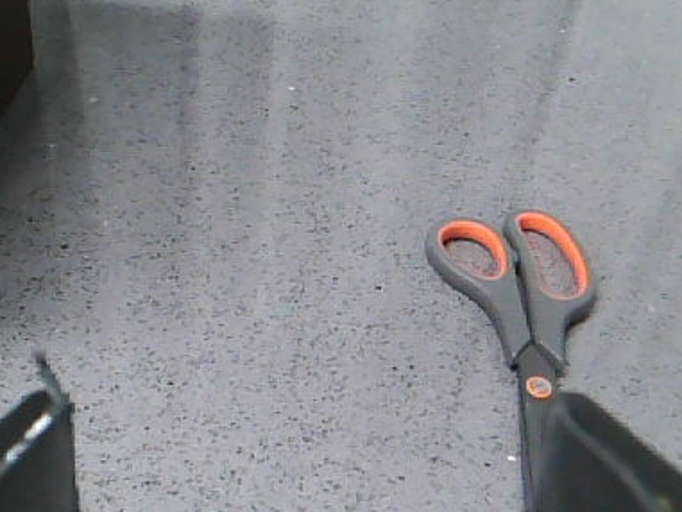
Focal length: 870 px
Q: Quick one: depth of the point at (389, 387)?
A: roughly 36.9 cm
Q: Estimate the distance between the camera and the point at (287, 346).
A: roughly 37.9 cm
Q: Less than 70 cm from the camera: is that where the point at (238, 172) is?
A: yes
Q: Calculate the distance from the point at (634, 43) to the point at (314, 358).
A: roughly 39.7 cm
Q: Of the two, the point at (634, 43) and the point at (72, 237), which one is farther back?
A: the point at (634, 43)
Q: How far are the point at (68, 72) and the point at (238, 172) from each other?
A: roughly 14.0 cm
Q: quick check: the point at (68, 72) or the point at (314, 358) closer to cam?
A: the point at (314, 358)
